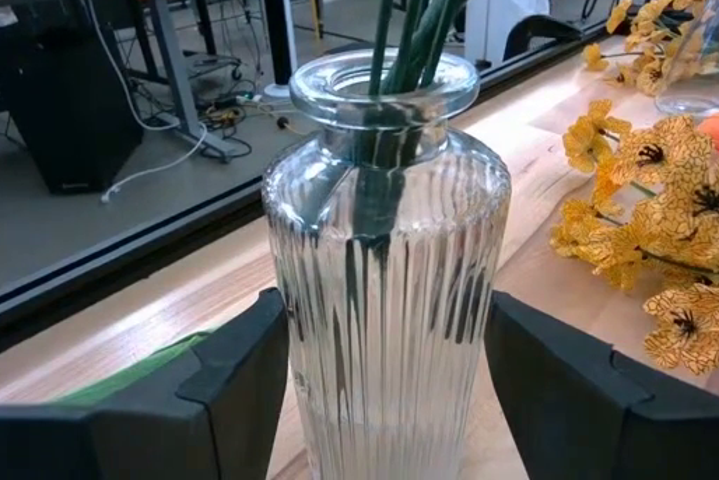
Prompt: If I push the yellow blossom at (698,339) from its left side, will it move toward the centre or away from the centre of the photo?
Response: away from the centre

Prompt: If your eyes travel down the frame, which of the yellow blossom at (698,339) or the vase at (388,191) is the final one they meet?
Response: the yellow blossom

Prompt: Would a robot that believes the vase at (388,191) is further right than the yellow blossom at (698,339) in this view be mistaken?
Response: yes

